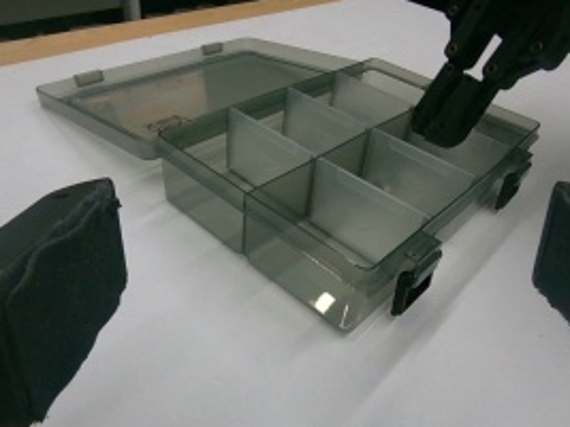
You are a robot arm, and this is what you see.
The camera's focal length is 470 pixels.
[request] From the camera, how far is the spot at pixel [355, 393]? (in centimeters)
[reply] 17.6
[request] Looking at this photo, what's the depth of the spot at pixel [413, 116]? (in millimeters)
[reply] 266
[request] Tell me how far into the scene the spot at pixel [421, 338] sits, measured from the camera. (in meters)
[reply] 0.201
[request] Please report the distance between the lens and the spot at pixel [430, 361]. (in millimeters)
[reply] 191
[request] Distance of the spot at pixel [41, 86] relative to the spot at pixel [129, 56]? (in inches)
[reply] 4.2
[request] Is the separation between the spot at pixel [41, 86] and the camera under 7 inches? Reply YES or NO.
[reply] NO
